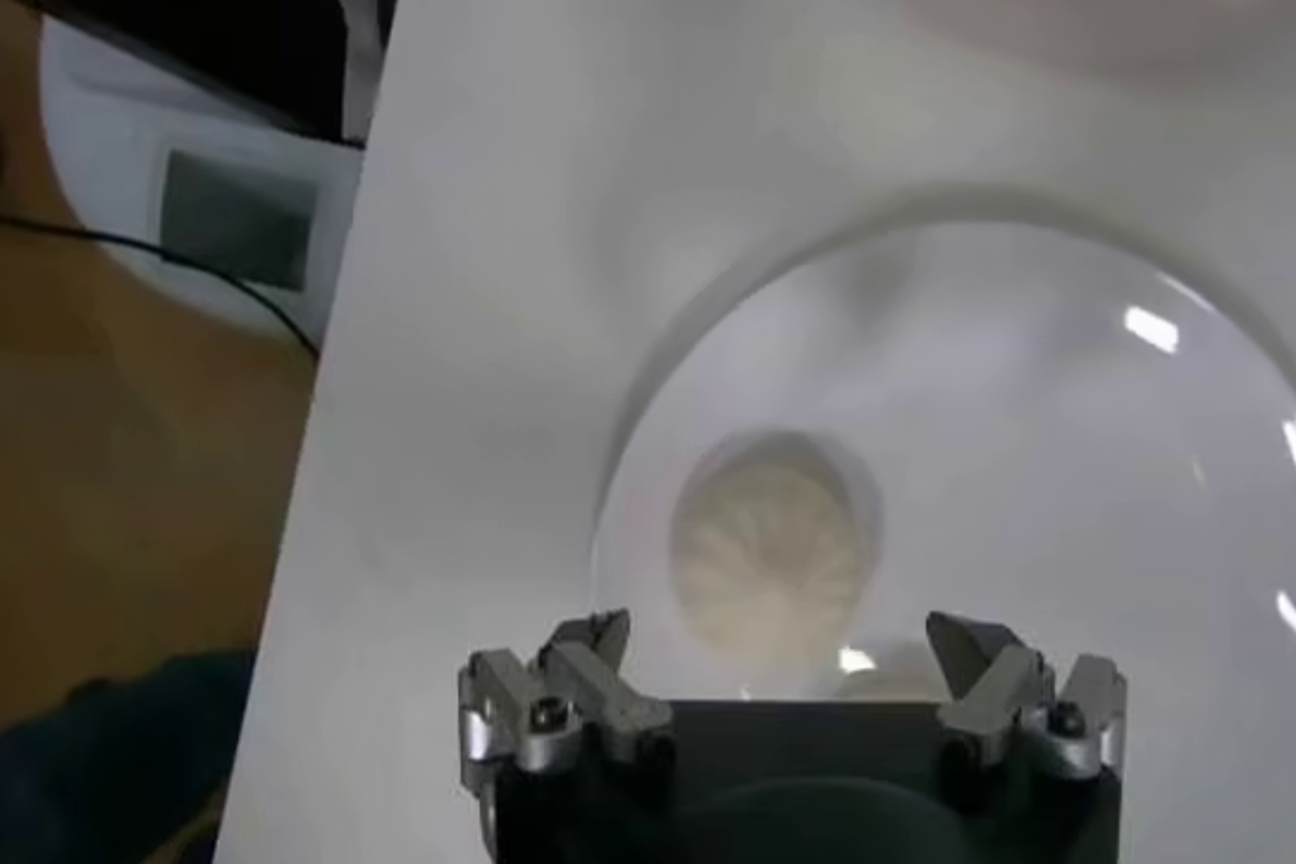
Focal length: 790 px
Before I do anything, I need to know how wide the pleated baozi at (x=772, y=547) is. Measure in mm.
82 mm

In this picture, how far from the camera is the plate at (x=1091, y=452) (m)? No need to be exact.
0.34 m

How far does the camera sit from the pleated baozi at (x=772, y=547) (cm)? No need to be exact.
34 cm

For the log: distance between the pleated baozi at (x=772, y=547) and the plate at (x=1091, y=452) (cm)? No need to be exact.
14 cm

